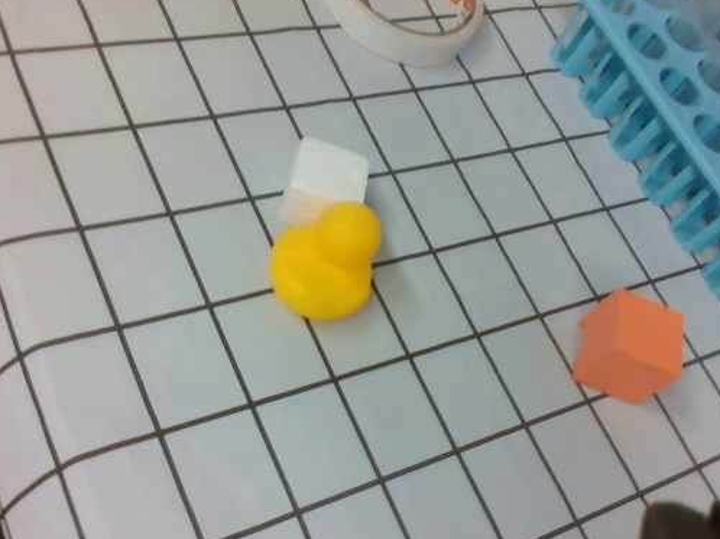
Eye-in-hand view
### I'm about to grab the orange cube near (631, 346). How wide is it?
Roughly 5.3 centimetres.

